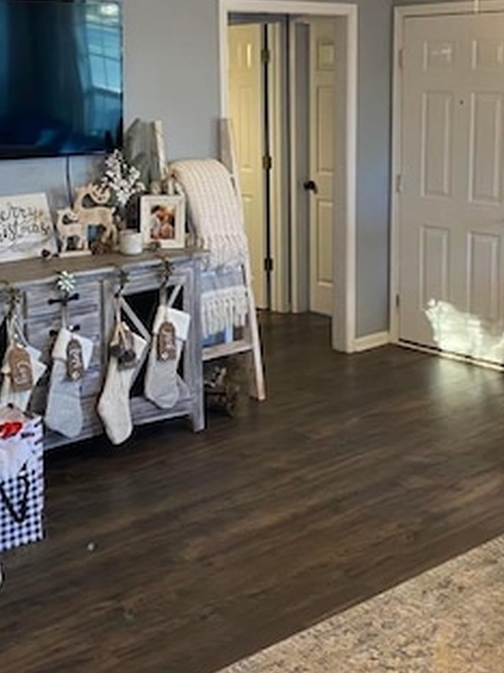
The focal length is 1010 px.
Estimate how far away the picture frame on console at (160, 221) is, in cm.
484.4
